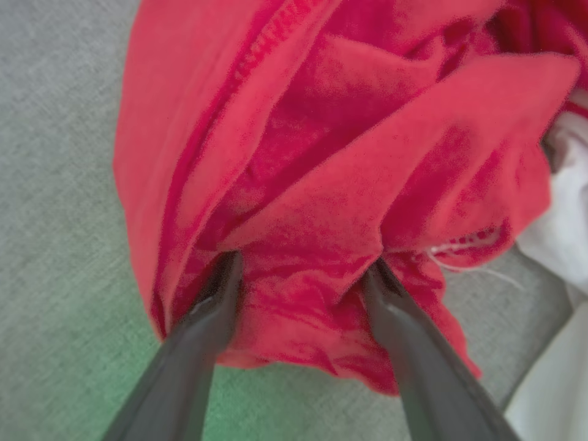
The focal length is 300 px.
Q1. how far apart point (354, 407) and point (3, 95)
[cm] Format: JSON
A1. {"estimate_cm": 18.0}

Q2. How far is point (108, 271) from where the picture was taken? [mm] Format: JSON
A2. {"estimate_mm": 108}

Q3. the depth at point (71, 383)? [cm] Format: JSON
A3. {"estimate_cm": 10.5}

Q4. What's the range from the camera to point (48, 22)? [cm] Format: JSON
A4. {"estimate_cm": 12.0}

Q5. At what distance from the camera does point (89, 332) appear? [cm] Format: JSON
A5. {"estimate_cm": 10.6}

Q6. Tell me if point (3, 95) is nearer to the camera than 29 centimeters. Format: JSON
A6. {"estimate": true}

